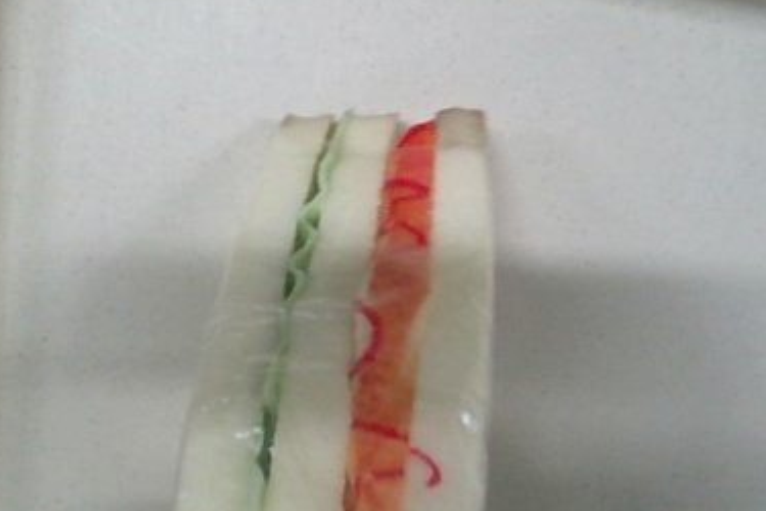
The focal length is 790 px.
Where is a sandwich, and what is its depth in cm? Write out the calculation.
Pixel: (340, 465)
Opposite edges: (184, 428), (486, 479)
Size in pixels = √((486 - 184)² + (479 - 428)²) = 306 px
True size ≈ 4.8 cm
Depth = focal length × true size / size in pixels = 790 × 4.8 / 306 = 12.4 cm
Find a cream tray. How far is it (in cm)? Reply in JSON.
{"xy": [705, 219], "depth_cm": 19.8}
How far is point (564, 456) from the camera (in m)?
0.208
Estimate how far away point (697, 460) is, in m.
0.211
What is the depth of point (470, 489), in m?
0.121
